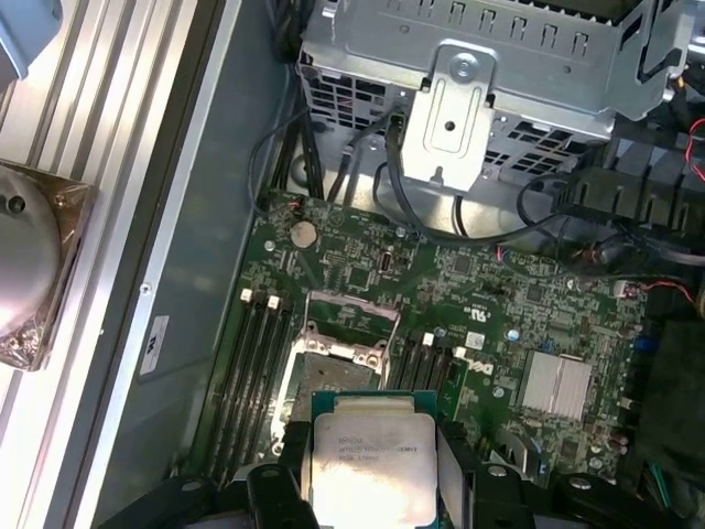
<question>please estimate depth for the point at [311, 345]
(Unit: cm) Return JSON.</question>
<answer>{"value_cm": 32.3}</answer>
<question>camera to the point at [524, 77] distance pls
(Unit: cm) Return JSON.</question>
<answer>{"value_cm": 25.7}</answer>
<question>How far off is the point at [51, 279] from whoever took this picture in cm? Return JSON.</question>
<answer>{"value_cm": 34.5}</answer>
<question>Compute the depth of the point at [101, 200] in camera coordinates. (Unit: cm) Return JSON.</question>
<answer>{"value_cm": 36.2}</answer>
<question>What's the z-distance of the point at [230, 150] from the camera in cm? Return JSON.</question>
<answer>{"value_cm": 24.6}</answer>
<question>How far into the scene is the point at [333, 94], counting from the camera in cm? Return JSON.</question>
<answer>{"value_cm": 29.4}</answer>
